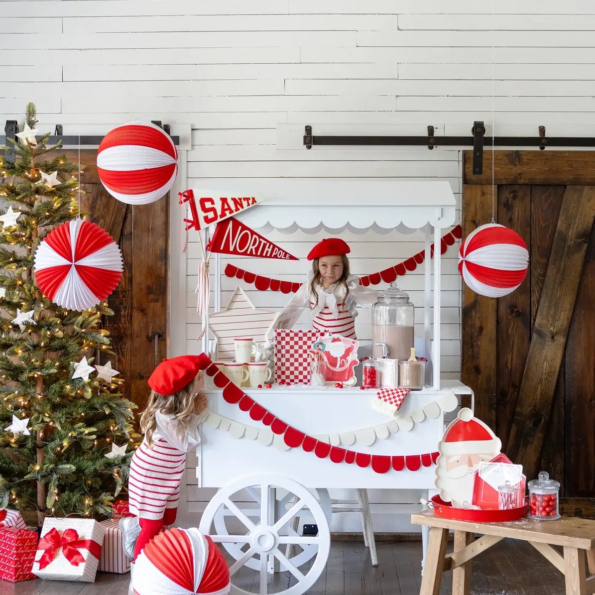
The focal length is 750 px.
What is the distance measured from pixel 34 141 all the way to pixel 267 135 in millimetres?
1320

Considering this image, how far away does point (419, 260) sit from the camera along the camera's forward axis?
14.0ft

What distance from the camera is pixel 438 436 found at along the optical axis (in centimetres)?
331

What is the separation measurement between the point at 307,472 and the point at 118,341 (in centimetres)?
171

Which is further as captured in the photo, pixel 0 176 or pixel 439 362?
pixel 0 176

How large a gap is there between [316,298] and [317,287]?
63 mm

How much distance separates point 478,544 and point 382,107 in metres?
2.61

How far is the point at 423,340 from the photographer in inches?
150

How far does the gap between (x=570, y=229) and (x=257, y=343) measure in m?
2.12

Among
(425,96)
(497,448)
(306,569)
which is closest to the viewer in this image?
(497,448)

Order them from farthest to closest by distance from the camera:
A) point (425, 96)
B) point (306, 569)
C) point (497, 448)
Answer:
point (425, 96)
point (306, 569)
point (497, 448)

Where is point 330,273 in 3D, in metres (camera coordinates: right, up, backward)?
(0.17, 0.12, -3.89)

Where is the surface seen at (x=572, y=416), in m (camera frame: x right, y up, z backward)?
(1.63, -0.70, -4.37)

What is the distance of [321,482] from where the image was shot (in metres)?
3.31

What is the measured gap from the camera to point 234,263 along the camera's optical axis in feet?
14.7

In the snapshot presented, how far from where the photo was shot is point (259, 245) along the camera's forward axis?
158 inches

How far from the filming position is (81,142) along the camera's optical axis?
177 inches

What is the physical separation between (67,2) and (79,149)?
3.00 feet

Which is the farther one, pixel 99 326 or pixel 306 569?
pixel 99 326

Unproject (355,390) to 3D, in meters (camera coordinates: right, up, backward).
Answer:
(0.26, -0.41, -3.31)

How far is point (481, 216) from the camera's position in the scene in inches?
172

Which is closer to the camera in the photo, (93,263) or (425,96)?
(93,263)

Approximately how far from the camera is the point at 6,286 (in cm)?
394
